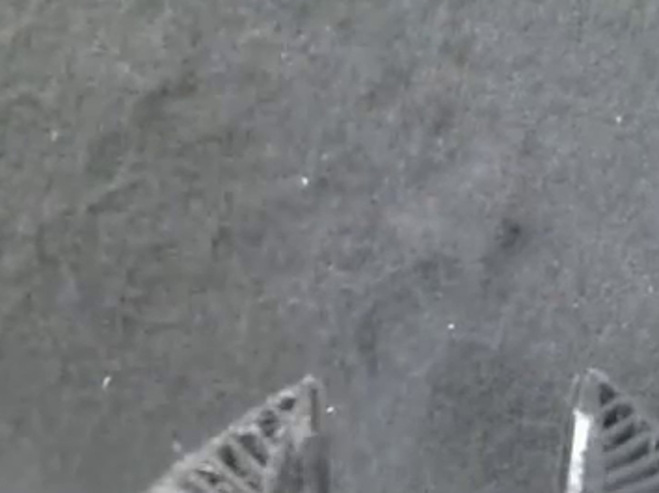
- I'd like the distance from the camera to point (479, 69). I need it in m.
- Estimated at 0.155 m.
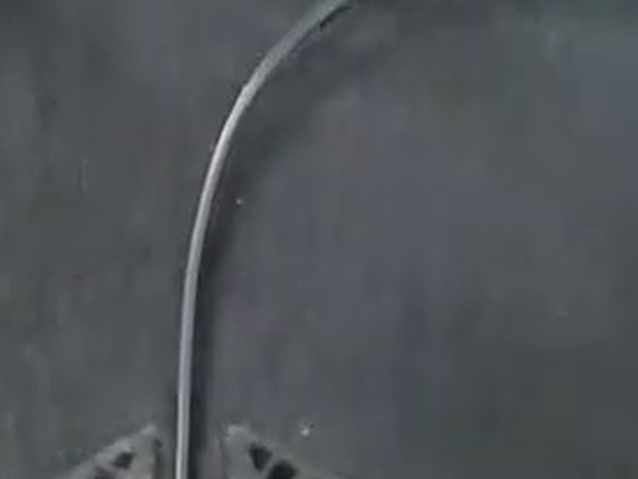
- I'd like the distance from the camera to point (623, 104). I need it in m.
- Estimated at 0.221 m.
